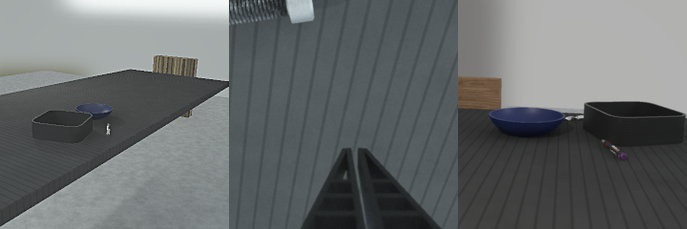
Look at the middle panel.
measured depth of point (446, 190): 12 inches
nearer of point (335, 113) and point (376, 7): Point (376, 7)
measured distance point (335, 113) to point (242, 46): 3 inches
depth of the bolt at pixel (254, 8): 8 inches
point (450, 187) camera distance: 12 inches
